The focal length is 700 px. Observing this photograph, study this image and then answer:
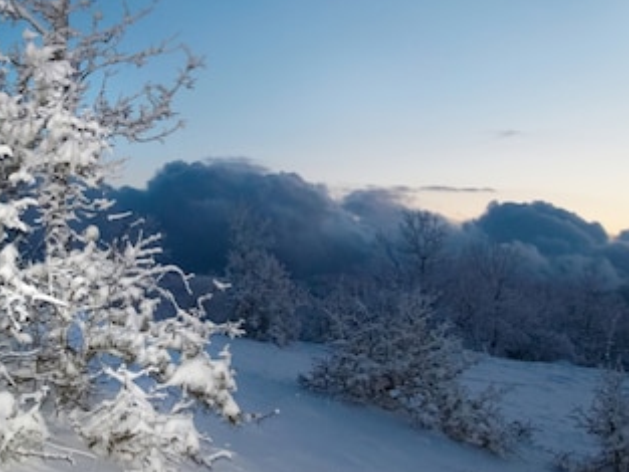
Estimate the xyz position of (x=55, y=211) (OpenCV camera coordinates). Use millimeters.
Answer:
(-2114, -188, 5479)

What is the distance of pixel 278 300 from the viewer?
2901 centimetres

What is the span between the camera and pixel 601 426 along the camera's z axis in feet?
45.9

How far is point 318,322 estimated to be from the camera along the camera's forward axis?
125 feet

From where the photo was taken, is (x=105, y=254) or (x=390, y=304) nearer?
(x=105, y=254)

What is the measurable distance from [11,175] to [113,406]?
1.74 metres

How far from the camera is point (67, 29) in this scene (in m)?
6.37

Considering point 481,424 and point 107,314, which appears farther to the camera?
point 481,424

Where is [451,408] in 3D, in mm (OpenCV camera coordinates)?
(2431, 3125, 13685)

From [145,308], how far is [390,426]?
29.4ft

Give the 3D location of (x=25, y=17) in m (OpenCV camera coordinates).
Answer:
(-2.85, -2.15, 6.40)

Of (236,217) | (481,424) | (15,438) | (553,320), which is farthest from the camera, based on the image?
(553,320)

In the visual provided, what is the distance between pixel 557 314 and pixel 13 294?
57.8 m

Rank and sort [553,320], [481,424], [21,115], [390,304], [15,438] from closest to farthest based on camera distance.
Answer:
[15,438] → [21,115] → [481,424] → [390,304] → [553,320]

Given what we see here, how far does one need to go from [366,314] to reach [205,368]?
10.5m

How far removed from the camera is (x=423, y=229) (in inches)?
1495

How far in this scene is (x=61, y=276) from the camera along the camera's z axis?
15.4 ft

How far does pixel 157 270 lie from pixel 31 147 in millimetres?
1303

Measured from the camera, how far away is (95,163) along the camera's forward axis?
16.2 ft

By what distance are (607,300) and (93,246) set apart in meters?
58.9

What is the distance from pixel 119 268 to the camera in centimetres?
508
